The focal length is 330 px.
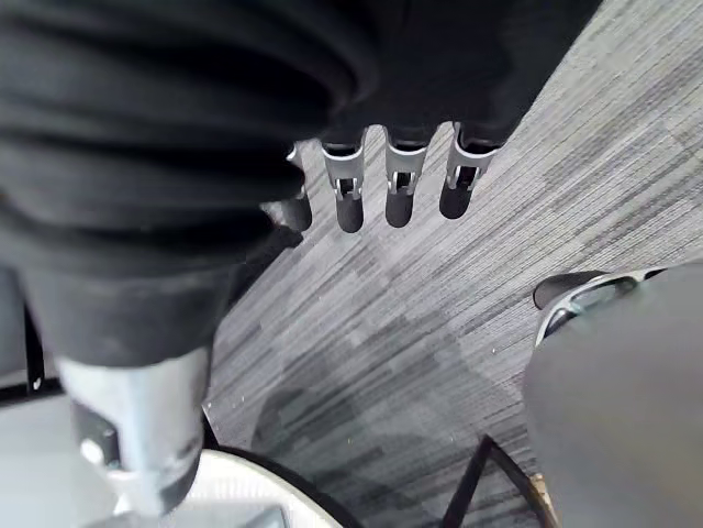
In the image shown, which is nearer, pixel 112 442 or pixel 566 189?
pixel 112 442

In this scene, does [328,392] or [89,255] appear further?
[328,392]

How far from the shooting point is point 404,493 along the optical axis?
0.678 m

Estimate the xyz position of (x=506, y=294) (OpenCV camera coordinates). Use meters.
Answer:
(0.293, 0.031, 0.593)

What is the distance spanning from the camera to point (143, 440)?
0.246ft

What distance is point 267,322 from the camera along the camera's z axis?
0.851 metres

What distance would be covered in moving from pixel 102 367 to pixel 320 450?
2.711 feet

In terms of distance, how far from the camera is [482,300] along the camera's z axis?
2.002ft

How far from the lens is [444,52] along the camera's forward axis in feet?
0.197

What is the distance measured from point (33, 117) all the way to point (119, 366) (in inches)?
1.79

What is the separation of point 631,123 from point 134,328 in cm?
71.3

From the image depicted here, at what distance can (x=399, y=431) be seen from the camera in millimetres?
683

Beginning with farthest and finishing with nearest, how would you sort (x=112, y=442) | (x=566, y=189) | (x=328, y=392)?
(x=328, y=392) > (x=566, y=189) > (x=112, y=442)

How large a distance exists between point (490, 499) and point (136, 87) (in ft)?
2.499

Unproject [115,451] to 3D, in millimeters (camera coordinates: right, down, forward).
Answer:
(-51, 39, 75)

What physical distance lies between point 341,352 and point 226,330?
36.0 cm

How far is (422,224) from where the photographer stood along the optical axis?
0.654 meters

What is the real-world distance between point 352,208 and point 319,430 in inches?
28.83

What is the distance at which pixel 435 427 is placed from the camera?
647mm

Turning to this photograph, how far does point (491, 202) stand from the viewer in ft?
1.974

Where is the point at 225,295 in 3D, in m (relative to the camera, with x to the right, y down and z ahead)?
(-0.025, 0.004, 0.070)

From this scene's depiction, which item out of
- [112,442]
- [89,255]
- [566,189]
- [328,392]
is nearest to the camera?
[89,255]

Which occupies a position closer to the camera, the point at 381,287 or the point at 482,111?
the point at 482,111
